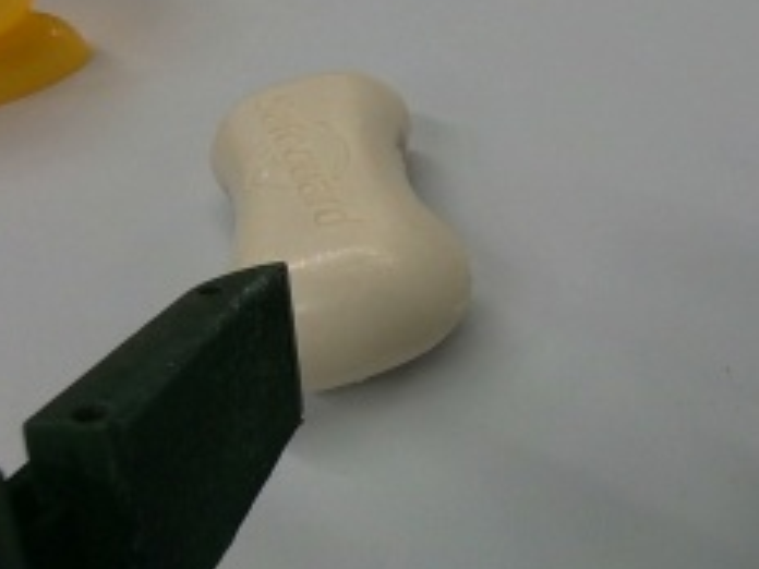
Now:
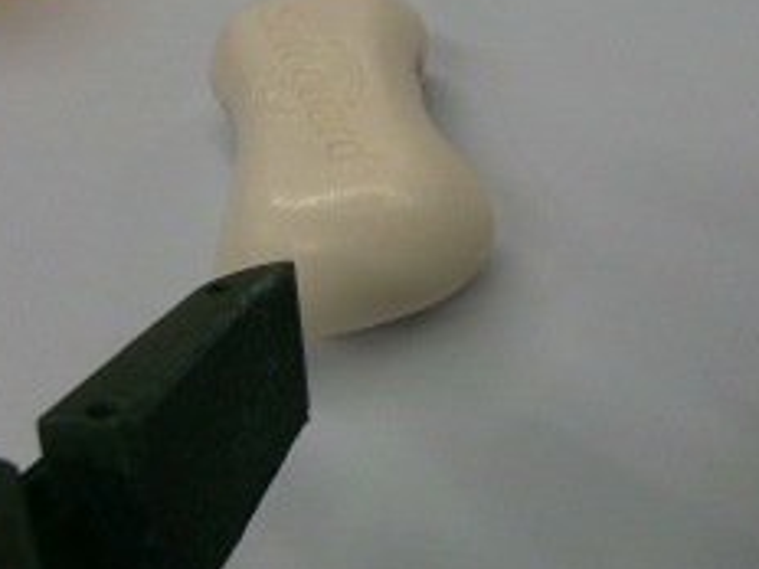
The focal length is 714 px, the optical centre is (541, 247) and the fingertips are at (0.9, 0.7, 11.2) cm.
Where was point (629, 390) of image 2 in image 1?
[613, 430]
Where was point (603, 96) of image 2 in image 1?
[580, 163]
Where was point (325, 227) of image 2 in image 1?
[313, 286]
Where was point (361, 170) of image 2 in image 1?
[346, 234]
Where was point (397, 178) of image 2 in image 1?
[380, 239]
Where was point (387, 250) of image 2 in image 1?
[371, 304]
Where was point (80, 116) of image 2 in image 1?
[91, 208]
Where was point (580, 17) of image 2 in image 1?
[557, 95]
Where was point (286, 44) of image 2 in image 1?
[278, 128]
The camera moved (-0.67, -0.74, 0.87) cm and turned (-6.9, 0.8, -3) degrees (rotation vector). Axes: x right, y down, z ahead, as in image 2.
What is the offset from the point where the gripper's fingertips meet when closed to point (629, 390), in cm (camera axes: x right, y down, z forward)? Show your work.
In image 1: (613, 430)
Lens distortion: small
Without the rotation = (613, 430) rotated by (6.9, -0.8, 3) degrees = (594, 344)
Shift in y = 344 - 390 = -46 px
Pixels from centre = 344 - 247 = 97 px
Depth = (focal length × move down - pixels from centre × move ahead) / shift = (714 × (-0.74) - 97 × 0.87) / (-46) = (-528.36 - 84.39) / (-46) = -612.75 / (-46) = 13.3 cm
Right of the camera = (x - centre x) × depth / focal length = (629 - 541) × 13.3 / 714 = 1.6 cm
Down from the camera = (y - centre y) × depth / focal length = (390 - 247) × 13.3 / 714 = 2.7 cm
From the fingertips = (right, down, depth) - fingertips = (1.6, 2.7, 13.3) - (0.9, 0.7, 11.2) = (0.7, 2.0, 2.1) cm
Between the fingers? no
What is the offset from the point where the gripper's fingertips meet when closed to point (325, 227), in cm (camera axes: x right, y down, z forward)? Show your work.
In image 1: (313, 286)
Lens distortion: small
Without the rotation = (313, 286) rotated by (6.9, -0.8, 3) degrees = (302, 188)
Shift in y = 188 - 227 = -39 px
Pixels from centre = 188 - 247 = -59 px
Depth = (focal length × move down - pixels from centre × move ahead) / shift = (714 × (-0.74) - (-59) × 0.87) / (-39) = (-528.36 - (-51.33)) / (-39) = -477.03 / (-39) = 12.2 cm
Right of the camera = (x - centre x) × depth / focal length = (325 - 541) × 12.2 / 714 = -3.7 cm
Down from the camera = (y - centre y) × depth / focal length = (227 - 247) × 12.2 / 714 = -0.3 cm
From the fingertips = (right, down, depth) - fingertips = (-3.7, -0.3, 12.2) - (0.9, 0.7, 11.2) = (-4.6, -1.0, 1.0) cm
Between the fingers? maybe
